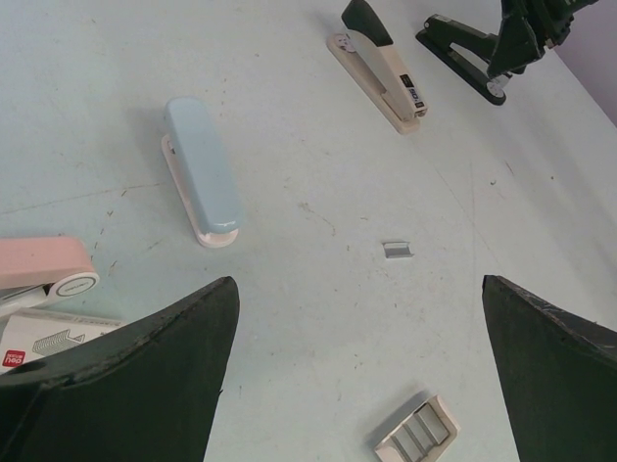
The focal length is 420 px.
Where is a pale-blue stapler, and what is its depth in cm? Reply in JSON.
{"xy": [190, 144], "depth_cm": 29.1}
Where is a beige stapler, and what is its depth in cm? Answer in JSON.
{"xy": [363, 49], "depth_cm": 46.2}
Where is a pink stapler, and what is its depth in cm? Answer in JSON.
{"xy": [12, 273], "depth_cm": 21.3}
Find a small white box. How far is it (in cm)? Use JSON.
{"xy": [43, 332], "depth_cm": 22.9}
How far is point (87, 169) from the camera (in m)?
0.303
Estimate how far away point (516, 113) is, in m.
0.589
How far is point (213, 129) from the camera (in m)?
0.303
